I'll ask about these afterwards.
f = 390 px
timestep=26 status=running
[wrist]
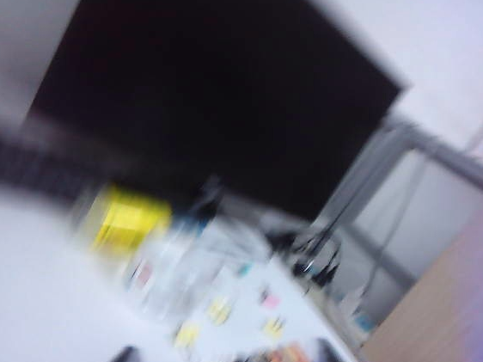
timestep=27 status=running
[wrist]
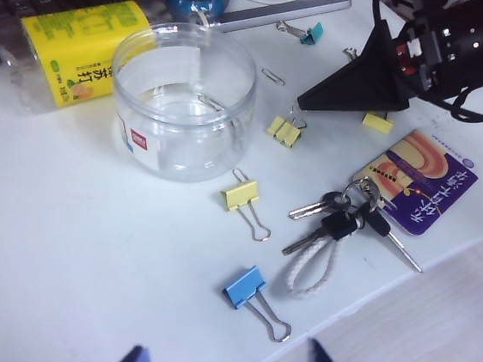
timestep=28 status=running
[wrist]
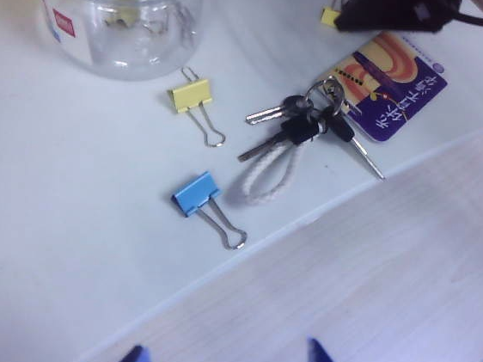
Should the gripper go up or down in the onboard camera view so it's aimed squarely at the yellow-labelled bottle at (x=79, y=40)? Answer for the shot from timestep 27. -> I'd say up.
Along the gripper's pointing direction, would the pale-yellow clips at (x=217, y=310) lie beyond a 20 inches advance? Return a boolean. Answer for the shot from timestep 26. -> False
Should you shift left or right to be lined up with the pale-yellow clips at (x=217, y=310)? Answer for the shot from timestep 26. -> Left, as far as I can tell.
